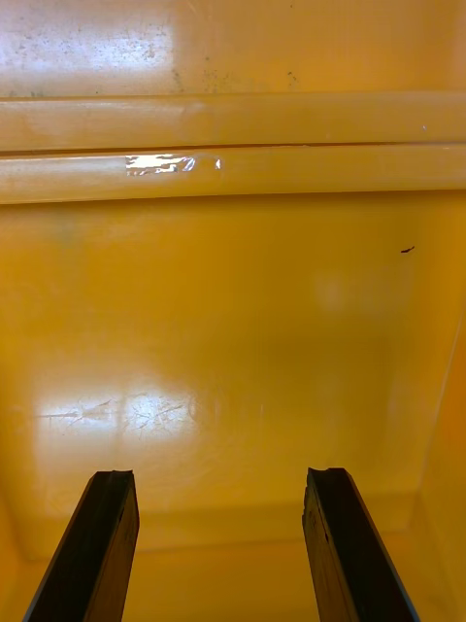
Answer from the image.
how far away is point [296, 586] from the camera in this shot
Around 26.8 cm.
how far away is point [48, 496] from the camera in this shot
Around 26.3 cm.
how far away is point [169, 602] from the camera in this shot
Around 26.3 cm.
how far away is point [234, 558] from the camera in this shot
Around 28.6 cm.
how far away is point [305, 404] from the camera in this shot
Around 24.5 cm.
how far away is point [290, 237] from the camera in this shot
Around 20.2 cm.
